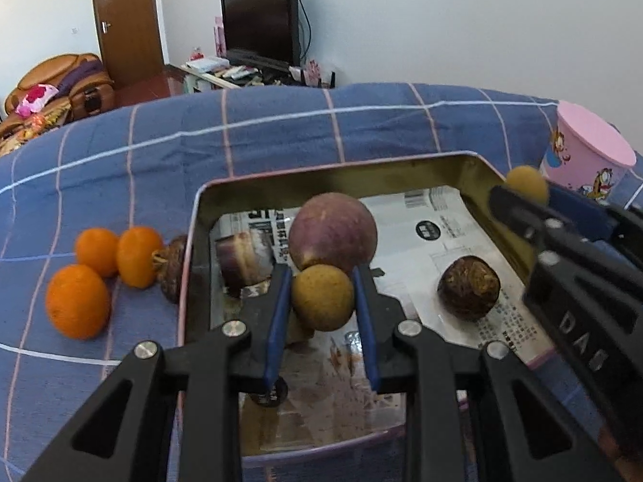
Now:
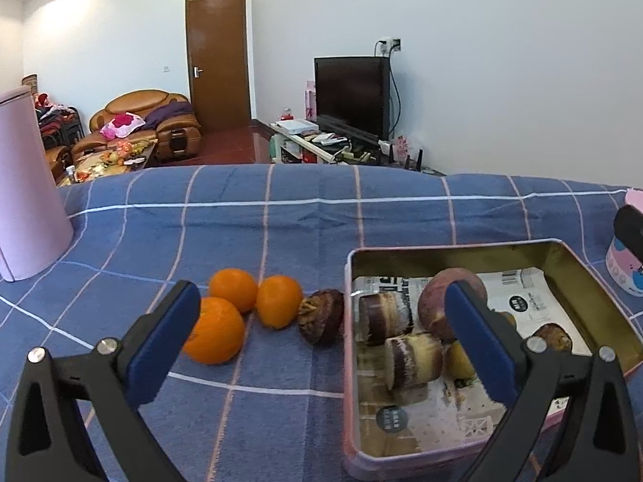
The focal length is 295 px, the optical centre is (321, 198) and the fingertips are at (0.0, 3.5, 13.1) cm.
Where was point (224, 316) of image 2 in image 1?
[78, 284]
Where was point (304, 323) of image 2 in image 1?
[160, 279]
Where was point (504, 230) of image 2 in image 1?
[407, 144]
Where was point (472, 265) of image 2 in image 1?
[361, 187]
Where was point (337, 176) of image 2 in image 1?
[202, 103]
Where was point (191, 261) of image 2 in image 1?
[70, 227]
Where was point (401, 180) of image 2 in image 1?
[278, 97]
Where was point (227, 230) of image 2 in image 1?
[97, 185]
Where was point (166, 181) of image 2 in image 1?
[44, 147]
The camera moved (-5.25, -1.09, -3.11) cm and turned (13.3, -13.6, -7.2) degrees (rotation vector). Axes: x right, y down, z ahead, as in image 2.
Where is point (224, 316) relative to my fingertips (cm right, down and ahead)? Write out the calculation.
Match in image 1: (78, 284)
Lens distortion: too large to triangulate
Estimated depth ≈ 17.0 cm
Right of the camera ≈ -6.2 cm
Down from the camera ≈ 7.5 cm
From the fingertips = (right, down, depth) - fingertips = (-6.2, 7.5, 17.0) - (0.0, 3.5, 13.1) = (-6.2, 4.0, 3.9) cm
Between the fingers? no
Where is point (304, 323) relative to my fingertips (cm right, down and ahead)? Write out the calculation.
Match in image 1: (160, 279)
Lens distortion: too large to triangulate
Estimated depth ≈ 18.3 cm
Right of the camera ≈ -1.1 cm
Down from the camera ≈ 8.3 cm
From the fingertips = (right, down, depth) - fingertips = (-1.1, 8.3, 18.3) - (0.0, 3.5, 13.1) = (-1.1, 4.8, 5.2) cm
Between the fingers? no
